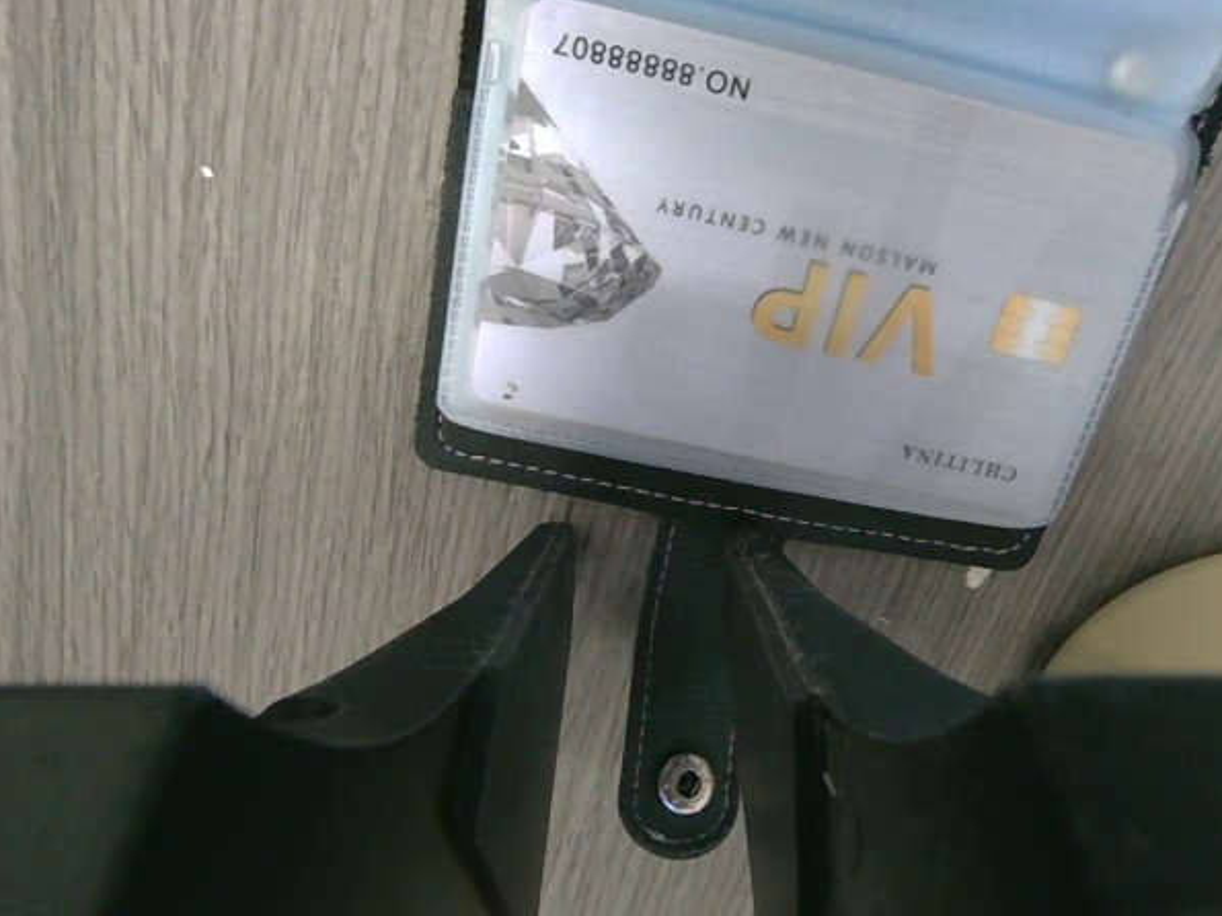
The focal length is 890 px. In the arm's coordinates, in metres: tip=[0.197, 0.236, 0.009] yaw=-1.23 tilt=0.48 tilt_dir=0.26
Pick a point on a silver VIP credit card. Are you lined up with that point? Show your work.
Silver VIP credit card: at (808, 263)
Spot straight below the gripper: (642, 541)
Gap right in the picture ≈ 0.022 m
Gap up in the picture ≈ 0.050 m
Picture right, in the arm's axes = (cos(yaw), sin(yaw)) = (cos(-1.23), sin(-1.23)) = (0.334, -0.942)
Picture up, in the arm's axes = (-sin(yaw), cos(yaw)) = (0.942, 0.334)
Move = gap right × picture right + gap up × picture up = 0.022 × (0.334, -0.942) + 0.050 × (0.942, 0.334) = (0.054, -0.004) m
Target = tip + move = (0.197, 0.236) + (0.054, -0.004) = (0.251, 0.232) m
Distance to move = √(0.054² + (-0.004)²) = 0.054 m
Lined up (within 0.02 m)? 0.054 ≥ 0.02, so no
